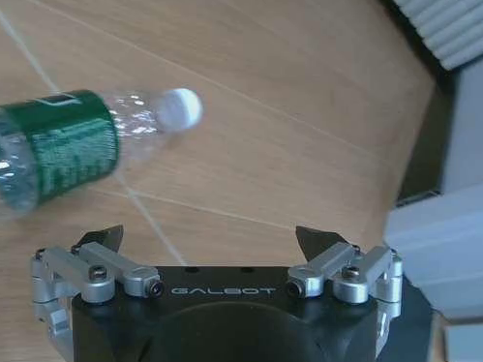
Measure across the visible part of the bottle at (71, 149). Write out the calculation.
True span ≈ 5.1 cm
Edges: (48, 97), (86, 182)
Span in the image = sqrt((86 - 48)^2 + (182 - 97)^2) = 93 px
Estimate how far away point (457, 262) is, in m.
0.420
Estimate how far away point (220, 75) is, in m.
0.405
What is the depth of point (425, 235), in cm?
43.0
